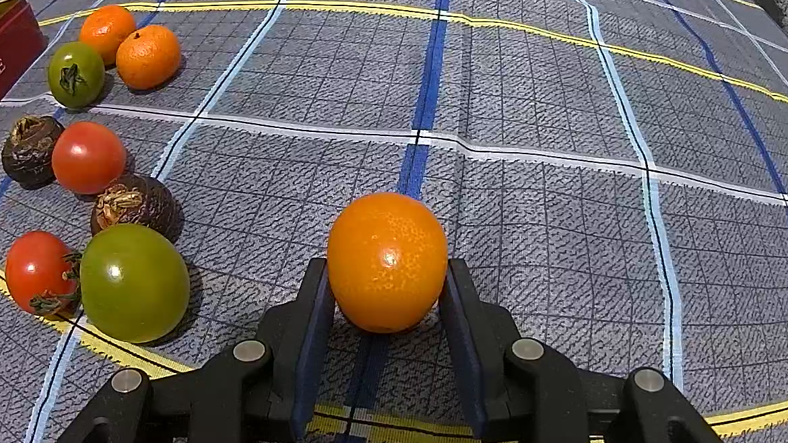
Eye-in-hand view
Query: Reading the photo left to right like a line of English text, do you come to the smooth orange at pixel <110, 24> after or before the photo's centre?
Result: Before.
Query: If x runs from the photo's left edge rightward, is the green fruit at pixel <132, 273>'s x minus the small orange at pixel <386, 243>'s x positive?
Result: No.
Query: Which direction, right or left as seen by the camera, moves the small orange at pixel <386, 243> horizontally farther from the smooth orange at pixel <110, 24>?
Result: Right.
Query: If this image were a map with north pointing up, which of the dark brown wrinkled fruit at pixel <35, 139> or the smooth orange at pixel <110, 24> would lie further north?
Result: The smooth orange.
